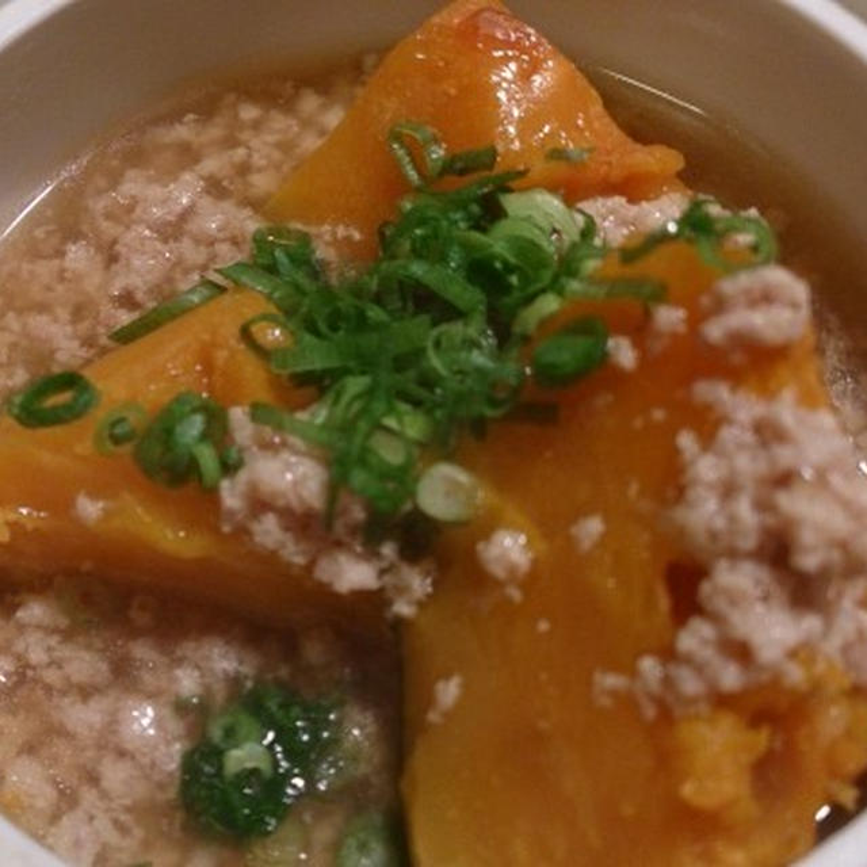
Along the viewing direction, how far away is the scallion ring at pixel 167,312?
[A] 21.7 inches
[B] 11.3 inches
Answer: B
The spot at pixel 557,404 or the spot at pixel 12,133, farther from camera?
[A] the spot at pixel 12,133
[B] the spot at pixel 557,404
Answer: A
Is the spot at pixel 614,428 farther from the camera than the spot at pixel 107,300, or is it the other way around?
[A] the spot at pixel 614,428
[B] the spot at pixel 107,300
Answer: B
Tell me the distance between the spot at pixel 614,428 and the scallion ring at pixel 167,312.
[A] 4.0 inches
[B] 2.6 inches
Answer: B
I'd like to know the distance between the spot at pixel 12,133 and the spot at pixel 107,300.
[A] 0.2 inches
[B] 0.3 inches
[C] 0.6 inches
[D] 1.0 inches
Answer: D
